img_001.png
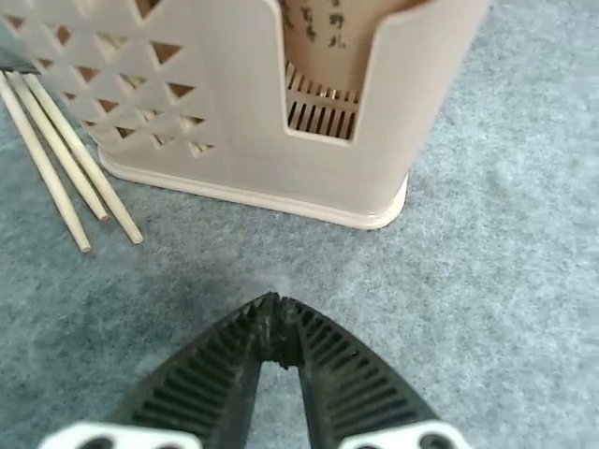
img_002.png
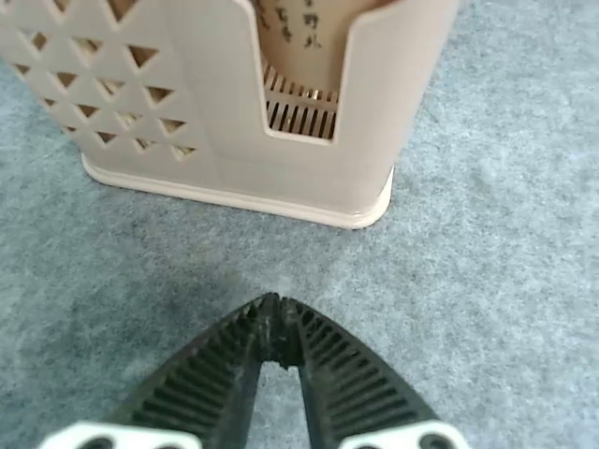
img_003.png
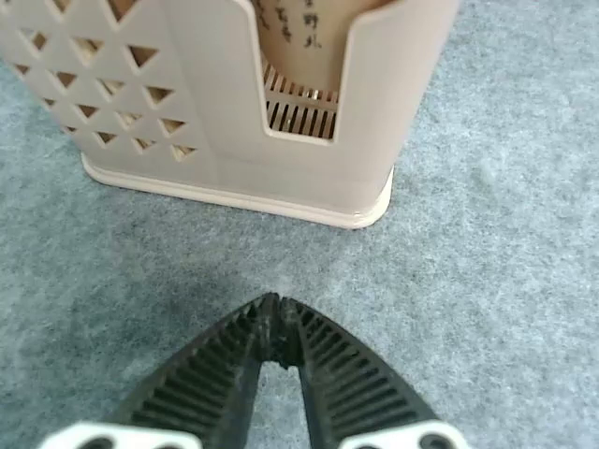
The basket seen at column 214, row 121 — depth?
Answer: around 14.0 cm
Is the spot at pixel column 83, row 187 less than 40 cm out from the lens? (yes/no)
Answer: yes
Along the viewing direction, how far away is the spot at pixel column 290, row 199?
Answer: around 18.1 cm
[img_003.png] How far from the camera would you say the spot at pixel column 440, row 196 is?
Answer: around 19.6 cm
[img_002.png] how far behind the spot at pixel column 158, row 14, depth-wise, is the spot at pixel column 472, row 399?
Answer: around 5.3 cm
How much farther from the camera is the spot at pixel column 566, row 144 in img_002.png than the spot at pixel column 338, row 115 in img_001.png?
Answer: 4.3 cm
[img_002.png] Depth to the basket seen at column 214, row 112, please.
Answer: around 13.6 cm
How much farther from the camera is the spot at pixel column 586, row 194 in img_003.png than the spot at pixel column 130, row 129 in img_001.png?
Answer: 3.8 cm
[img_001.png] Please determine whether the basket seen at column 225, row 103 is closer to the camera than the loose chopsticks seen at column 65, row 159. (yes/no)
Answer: yes
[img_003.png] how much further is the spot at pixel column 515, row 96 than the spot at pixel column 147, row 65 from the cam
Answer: around 10.3 cm
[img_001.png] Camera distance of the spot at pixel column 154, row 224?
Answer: around 18.5 cm
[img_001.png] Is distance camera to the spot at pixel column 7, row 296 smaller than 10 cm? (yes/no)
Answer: no
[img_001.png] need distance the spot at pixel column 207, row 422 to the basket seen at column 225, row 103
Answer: around 9.3 cm
